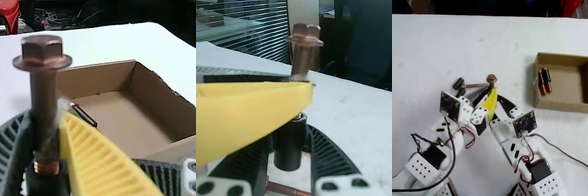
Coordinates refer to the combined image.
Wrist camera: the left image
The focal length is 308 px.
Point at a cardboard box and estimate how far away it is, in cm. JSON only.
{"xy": [184, 106], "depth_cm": 35.4}
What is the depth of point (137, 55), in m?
0.532
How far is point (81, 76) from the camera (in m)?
0.376
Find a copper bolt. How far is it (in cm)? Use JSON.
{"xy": [41, 65], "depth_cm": 10.9}
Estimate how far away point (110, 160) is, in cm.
9.8
